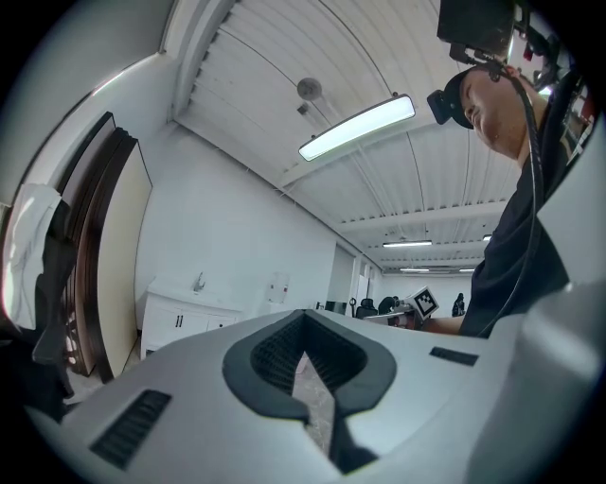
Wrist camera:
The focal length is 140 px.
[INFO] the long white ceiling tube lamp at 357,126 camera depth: 98.6 centimetres
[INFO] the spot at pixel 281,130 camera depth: 153.6 centimetres
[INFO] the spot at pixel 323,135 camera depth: 116.9 centimetres
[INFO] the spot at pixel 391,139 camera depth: 127.1 centimetres
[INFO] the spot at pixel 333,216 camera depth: 334.3 centimetres
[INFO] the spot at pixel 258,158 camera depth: 203.4 centimetres
